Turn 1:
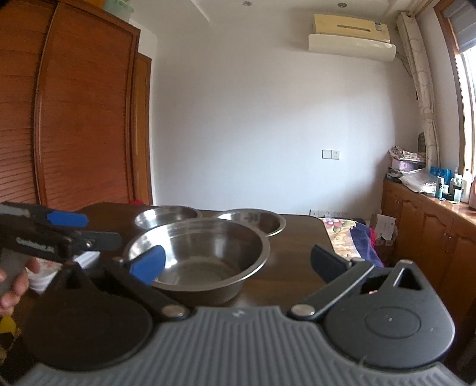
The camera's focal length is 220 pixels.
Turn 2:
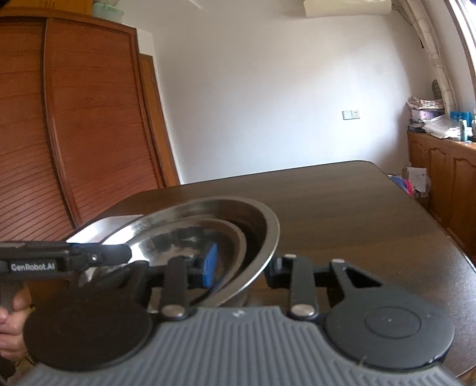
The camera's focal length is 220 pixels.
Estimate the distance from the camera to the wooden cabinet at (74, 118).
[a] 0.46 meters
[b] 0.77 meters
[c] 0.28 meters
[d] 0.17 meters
[b] 0.77 meters

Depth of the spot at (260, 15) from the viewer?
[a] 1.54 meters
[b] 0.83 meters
[a] 1.54 meters

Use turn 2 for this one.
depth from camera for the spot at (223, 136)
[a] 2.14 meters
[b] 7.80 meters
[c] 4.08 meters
[a] 2.14 meters

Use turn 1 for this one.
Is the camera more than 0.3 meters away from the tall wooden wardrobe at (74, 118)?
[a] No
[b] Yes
[b] Yes

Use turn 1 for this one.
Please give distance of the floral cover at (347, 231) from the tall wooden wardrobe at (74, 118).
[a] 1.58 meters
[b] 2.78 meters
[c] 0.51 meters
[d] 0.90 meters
[a] 1.58 meters

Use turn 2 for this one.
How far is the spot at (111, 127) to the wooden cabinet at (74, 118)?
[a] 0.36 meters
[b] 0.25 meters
[b] 0.25 meters

